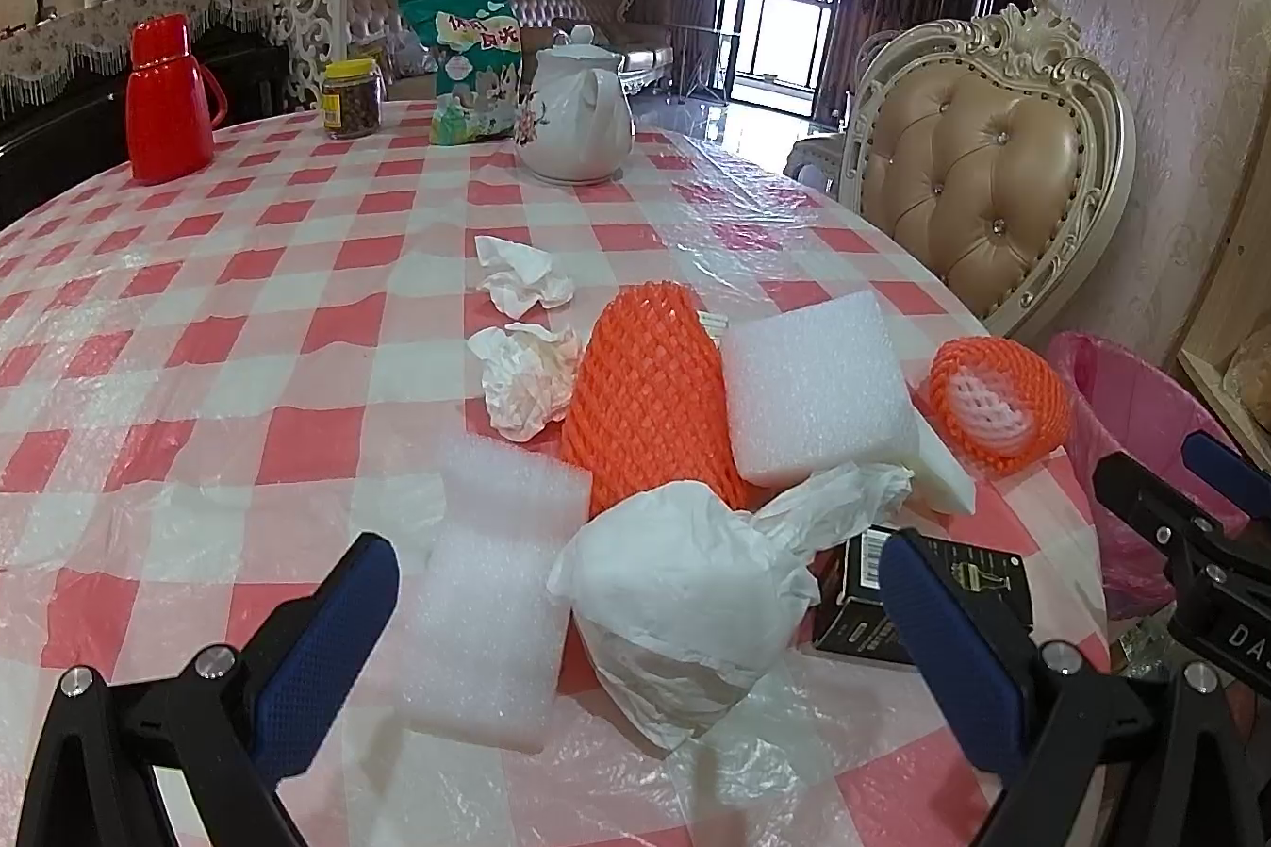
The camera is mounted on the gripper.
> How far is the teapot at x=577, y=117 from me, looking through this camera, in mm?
527
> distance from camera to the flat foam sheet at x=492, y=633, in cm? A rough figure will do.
17
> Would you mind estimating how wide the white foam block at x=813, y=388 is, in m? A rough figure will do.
0.07
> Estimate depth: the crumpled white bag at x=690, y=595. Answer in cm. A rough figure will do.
16
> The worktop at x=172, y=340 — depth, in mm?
314
